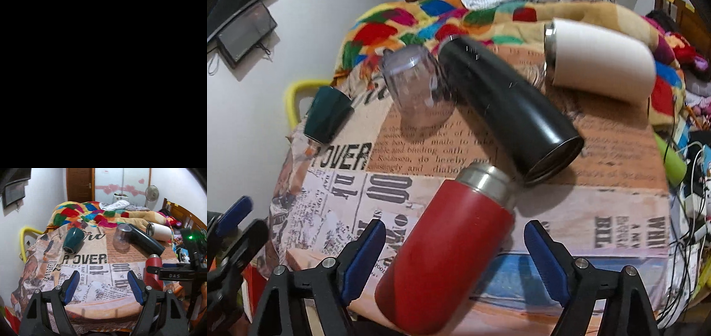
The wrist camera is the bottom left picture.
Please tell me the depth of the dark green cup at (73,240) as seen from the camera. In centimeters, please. About 26.6 centimeters.
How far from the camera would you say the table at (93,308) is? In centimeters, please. It's about 16.5 centimeters away.
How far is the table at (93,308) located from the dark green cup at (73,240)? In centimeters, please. Close to 23.0 centimeters.
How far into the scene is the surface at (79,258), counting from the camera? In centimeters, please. About 27.8 centimeters.
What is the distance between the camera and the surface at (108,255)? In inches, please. 11.2 inches or so.
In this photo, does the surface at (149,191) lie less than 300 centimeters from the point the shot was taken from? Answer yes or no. yes
